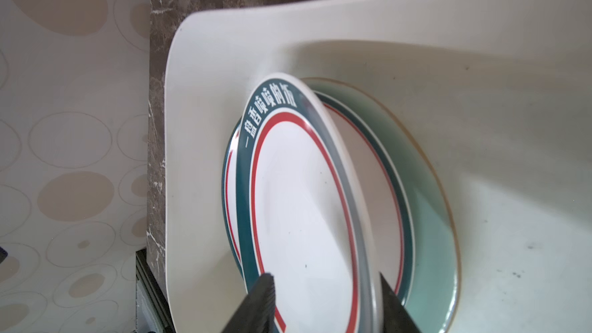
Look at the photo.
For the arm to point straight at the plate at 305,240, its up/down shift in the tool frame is 2.3 cm down.
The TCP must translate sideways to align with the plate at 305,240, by 0.8 cm left.
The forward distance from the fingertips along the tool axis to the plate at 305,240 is 4.5 cm.
